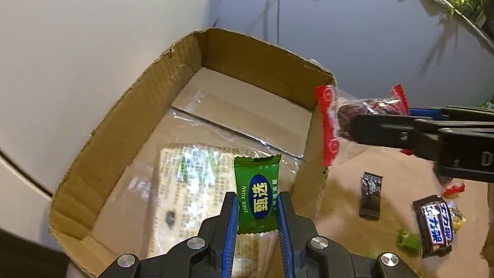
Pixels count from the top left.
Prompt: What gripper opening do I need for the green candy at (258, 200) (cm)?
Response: 2.1 centimetres

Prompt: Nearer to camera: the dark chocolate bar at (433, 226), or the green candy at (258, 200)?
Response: the green candy

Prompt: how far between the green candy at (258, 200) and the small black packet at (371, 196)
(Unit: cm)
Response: 16.8 centimetres

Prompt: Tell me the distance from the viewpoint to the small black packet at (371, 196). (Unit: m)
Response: 0.224 metres

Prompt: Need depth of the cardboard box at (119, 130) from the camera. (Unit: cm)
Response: 16.9 centimetres

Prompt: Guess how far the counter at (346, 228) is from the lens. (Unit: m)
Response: 0.208 metres

